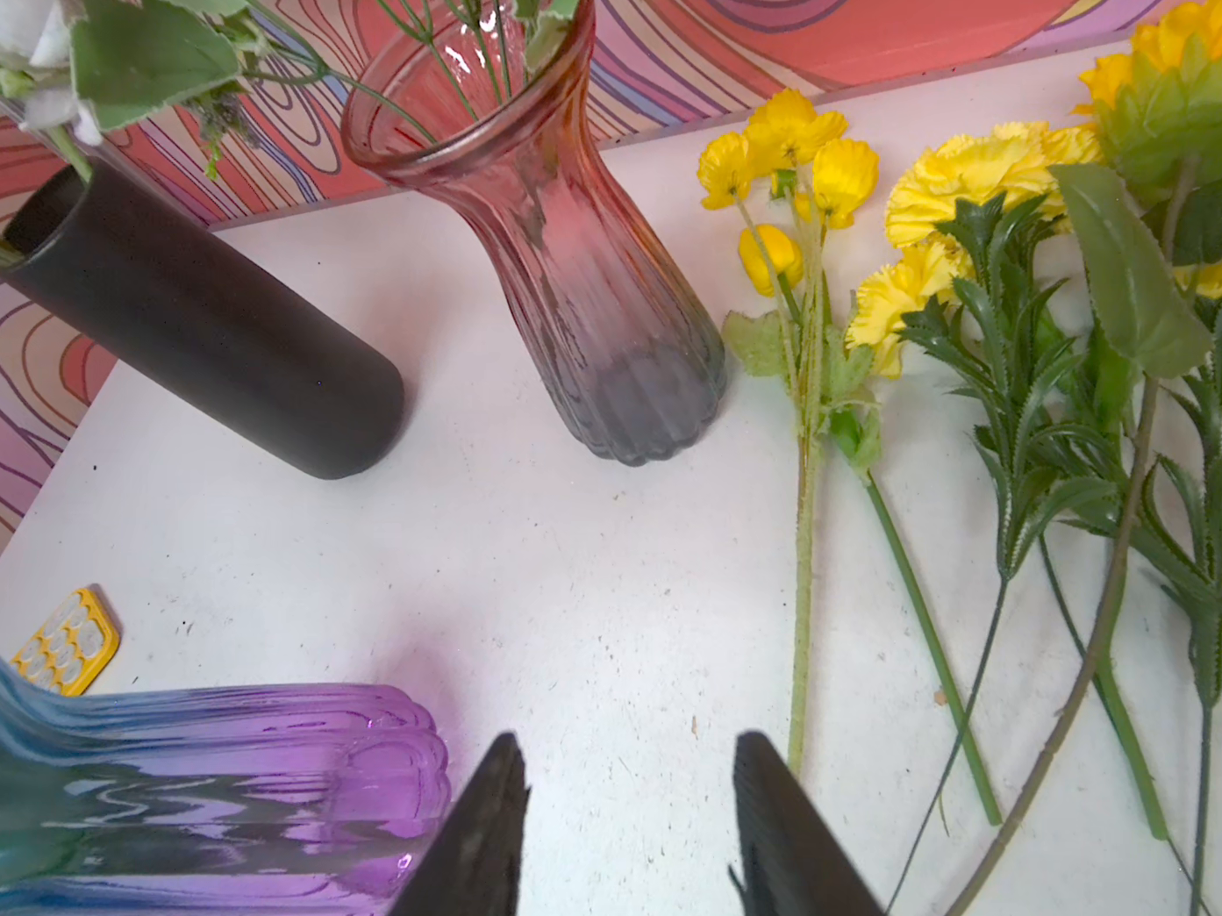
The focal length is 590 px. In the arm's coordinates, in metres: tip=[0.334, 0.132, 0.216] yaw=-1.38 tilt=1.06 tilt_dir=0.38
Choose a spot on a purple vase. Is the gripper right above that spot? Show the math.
Purple vase: pixel (616, 325)
Spot straight below the gripper: (777, 809)
Error right in the picture ~ -0.040 m
Error up in the picture ~ 0.181 m
Picture right, in the arm's axes = (cos(yaw), sin(yaw)) = (cos(-1.38), sin(-1.38)) = (0.190, -0.982)
Picture up, in the arm's axes = (-sin(yaw), cos(yaw)) = (0.982, 0.190)
Move = error right * picture right + error up * picture up = -0.040 * (0.190, -0.982) + 0.181 * (0.982, 0.190) = (0.170, 0.074) m
Goal = tip + move = (0.334, 0.132) + (0.170, 0.074) = (0.504, 0.206) m
Distance to move = sqrt(0.170**2 + 0.074**2) = 0.185 m
Lined up (within 0.02 m)? 0.185 >= 0.02, so no
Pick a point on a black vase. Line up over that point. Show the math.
Black vase: pixel (131, 270)
Spot straight below the gripper: (777, 809)
Error right in the picture ~ -0.285 m
Error up in the picture ~ 0.221 m
Picture right, in the arm's axes = (cos(yaw), sin(yaw)) = (cos(-1.38), sin(-1.38)) = (0.190, -0.982)
Picture up, in the arm's axes = (-sin(yaw), cos(yaw)) = (0.982, 0.190)
Move = error right * picture right + error up * picture up = -0.285 * (0.190, -0.982) + 0.221 * (0.982, 0.190) = (0.163, 0.322) m
Goal = tip + move = (0.334, 0.132) + (0.163, 0.322) = (0.497, 0.454) m
Distance to move = sqrt(0.163**2 + 0.322**2) = 0.361 m
Lined up before moving (within 0.02 m)? 0.361 >= 0.02, so no
